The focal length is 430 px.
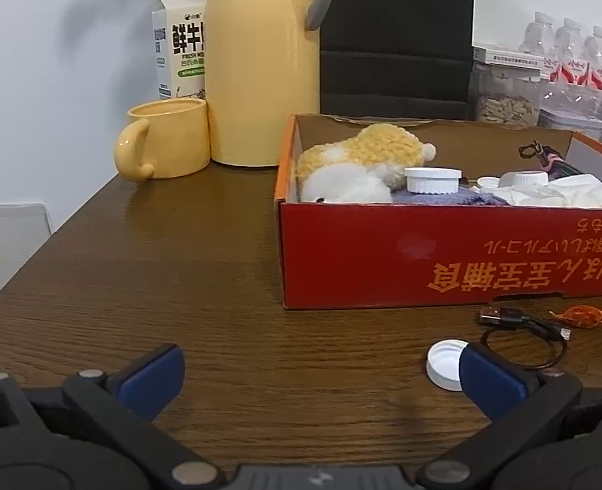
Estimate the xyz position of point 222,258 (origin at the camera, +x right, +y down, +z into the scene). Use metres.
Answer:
(-0.059, 0.010, 0.321)

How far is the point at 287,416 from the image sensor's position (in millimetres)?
191

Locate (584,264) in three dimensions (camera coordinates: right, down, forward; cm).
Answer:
(18.7, 1.4, 24.2)

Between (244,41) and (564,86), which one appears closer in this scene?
(244,41)

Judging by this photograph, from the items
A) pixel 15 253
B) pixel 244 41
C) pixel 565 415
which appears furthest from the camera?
pixel 15 253

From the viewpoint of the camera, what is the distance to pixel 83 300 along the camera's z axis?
273 millimetres

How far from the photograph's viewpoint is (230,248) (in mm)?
333

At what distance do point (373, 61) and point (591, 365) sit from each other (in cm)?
49.6

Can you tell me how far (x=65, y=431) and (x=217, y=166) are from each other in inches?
17.61

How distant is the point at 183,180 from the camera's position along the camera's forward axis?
46.7 cm

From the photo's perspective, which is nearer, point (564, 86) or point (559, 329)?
point (559, 329)

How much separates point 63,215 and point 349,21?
27.48 inches

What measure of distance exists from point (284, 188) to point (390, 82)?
412 mm

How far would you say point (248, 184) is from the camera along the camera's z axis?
1.476 ft

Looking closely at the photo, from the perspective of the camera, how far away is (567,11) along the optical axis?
58.5cm

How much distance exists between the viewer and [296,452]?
0.569 feet

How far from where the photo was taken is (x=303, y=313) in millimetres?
260

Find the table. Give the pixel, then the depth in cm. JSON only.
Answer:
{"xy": [209, 293], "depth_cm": 28.1}
